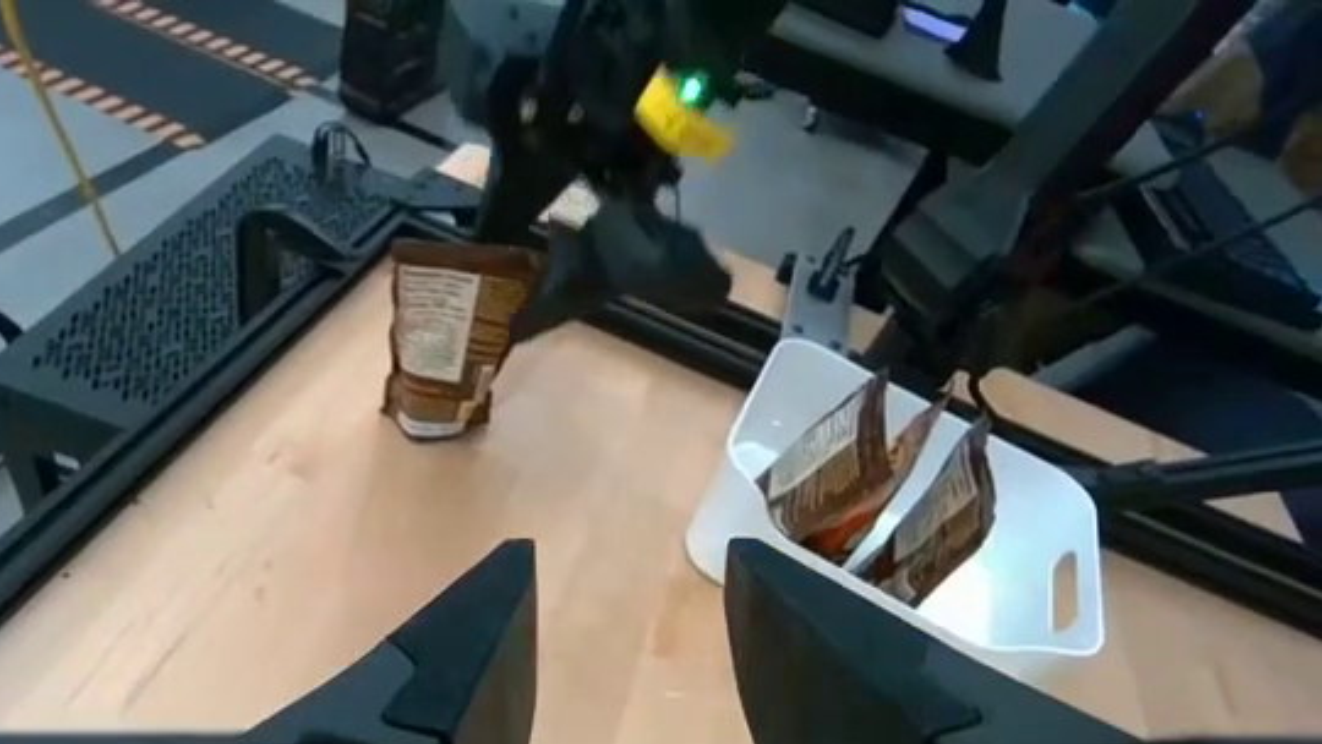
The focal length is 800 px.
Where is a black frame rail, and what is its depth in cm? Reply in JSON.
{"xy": [1188, 539], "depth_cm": 54.5}
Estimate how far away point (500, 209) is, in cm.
38.9
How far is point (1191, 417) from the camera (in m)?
1.12
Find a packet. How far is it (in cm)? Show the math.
Position in the image: (459, 282)
Opposite edges: (391, 338), (511, 344)
Apparent size = √((511 − 391)² + (344 − 338)²) = 120 px
Real size ≈ 6.1 cm
Distance from the camera = focal length × real size ÷ apparent size = 800 × 6.1 ÷ 120 = 40.7 cm
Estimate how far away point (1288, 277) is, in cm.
70.5
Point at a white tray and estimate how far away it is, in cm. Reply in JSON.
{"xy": [992, 603], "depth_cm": 46.5}
